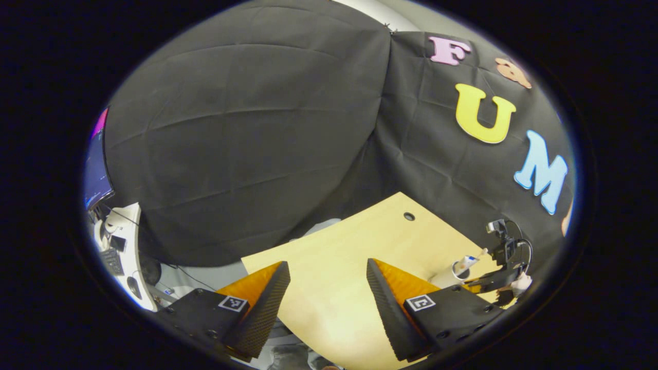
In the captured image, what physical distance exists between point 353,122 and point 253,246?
1100mm

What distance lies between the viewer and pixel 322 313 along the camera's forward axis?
0.294m

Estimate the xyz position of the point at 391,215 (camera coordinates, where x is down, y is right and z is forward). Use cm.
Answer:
(13.8, 27.8, 69.6)

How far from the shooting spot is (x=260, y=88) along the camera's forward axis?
1.661ft

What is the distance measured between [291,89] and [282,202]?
2.220ft

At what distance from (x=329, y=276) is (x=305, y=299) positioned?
10.6cm

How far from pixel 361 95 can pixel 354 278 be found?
101.6 centimetres

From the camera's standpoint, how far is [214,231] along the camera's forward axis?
703mm

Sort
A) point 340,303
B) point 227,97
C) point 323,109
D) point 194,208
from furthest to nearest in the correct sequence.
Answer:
point 323,109, point 194,208, point 227,97, point 340,303

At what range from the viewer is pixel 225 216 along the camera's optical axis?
712 millimetres

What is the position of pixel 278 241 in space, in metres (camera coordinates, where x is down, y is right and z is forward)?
(0.418, -0.364, 1.058)

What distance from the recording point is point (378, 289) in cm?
9.6

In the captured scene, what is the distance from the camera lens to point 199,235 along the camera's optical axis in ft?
2.108

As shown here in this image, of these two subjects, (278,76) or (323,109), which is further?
(323,109)

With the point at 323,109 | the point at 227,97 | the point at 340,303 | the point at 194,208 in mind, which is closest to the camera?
the point at 340,303

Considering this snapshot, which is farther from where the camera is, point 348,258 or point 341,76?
point 341,76

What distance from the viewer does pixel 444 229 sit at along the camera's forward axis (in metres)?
0.649

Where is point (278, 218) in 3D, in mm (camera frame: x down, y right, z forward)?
(204, -314, 953)

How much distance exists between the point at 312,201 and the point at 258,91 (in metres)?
0.793

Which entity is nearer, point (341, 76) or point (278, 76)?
point (278, 76)

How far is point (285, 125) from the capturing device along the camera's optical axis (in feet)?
2.221

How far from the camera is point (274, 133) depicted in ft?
2.182

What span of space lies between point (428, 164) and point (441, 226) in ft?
1.332
